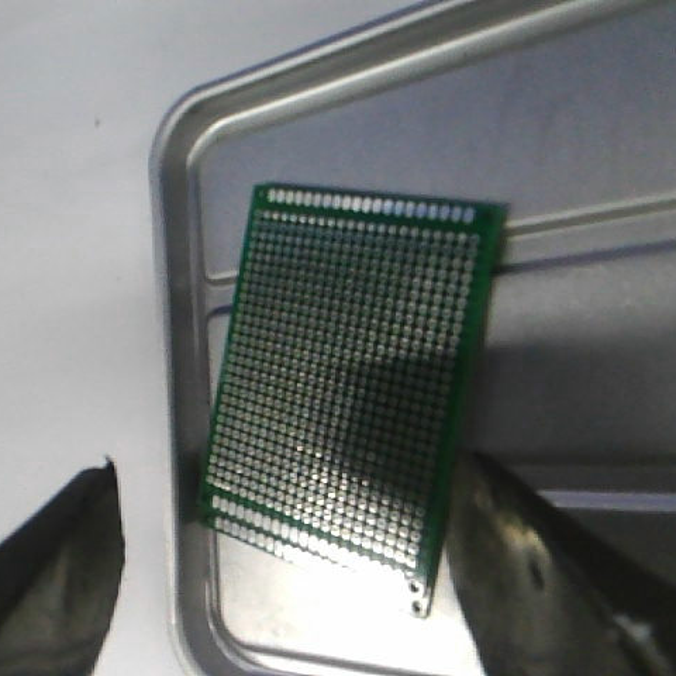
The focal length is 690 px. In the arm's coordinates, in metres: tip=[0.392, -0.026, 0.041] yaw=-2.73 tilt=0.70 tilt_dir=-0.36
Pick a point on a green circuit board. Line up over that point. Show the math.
Green circuit board: at (361, 299)
Where the gripper would land: (378, 486)
Error right in the picture ≈ -0.002 m
Error up in the picture ≈ 0.040 m
Picture right, in the arm's axes = (cos(yaw), sin(yaw)) = (cos(-2.73), sin(-2.73)) = (-0.916, -0.400)
Picture up, in the arm's axes = (-sin(yaw), cos(yaw)) = (0.400, -0.916)
Move = error right · picture right + error up · picture up = -0.002 · (-0.916, -0.400) + 0.040 · (0.400, -0.916) = (0.018, -0.036) m
Target = tip + move = (0.392, -0.026) + (0.018, -0.036) = (0.410, -0.062) m
Length of the move = √(0.018² + (-0.036)²) = 0.040 m
Lined up already (within 0.02 m)? 0.040 ≥ 0.02, so no
